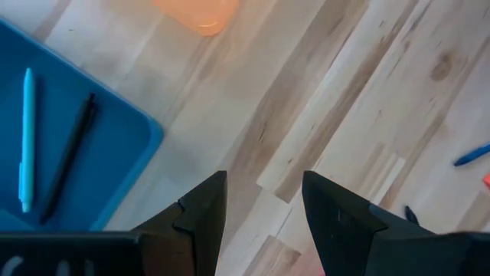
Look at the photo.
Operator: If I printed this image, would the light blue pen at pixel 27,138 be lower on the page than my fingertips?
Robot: no
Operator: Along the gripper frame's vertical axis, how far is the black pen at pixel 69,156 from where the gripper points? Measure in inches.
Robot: down by 1.9 inches
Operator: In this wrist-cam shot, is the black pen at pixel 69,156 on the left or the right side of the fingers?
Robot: left
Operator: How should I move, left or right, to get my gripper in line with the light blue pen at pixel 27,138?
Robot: left
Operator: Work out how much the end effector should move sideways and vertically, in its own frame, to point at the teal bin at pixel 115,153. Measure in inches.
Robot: left by 5.9 inches, then down by 1.9 inches
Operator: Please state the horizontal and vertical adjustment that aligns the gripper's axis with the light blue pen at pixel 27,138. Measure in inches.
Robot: left by 9.2 inches, then down by 1.1 inches
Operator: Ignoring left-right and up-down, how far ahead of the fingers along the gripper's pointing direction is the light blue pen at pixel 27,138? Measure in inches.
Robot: 5.5 inches
